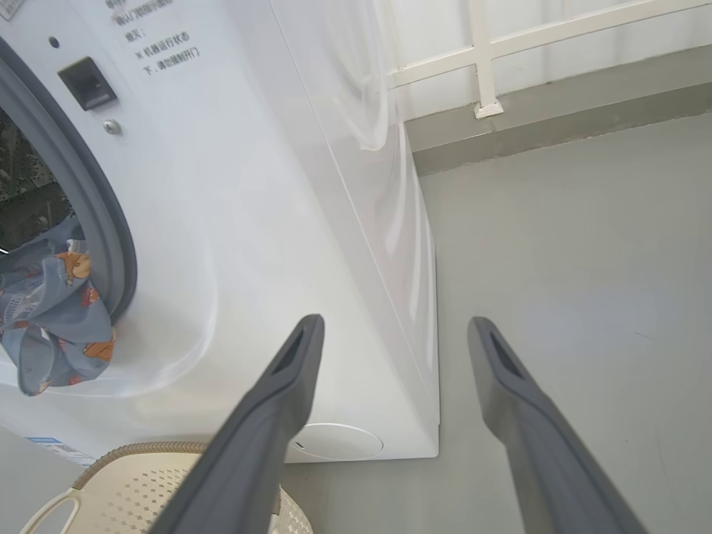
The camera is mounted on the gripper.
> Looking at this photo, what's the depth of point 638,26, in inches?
~25.4 in
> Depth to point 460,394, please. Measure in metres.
~0.427 m
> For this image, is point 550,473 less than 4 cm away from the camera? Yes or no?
No
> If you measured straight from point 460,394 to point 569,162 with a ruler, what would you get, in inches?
~19.3 in
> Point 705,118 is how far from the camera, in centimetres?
~59.3 cm
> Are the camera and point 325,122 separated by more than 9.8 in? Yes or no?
No
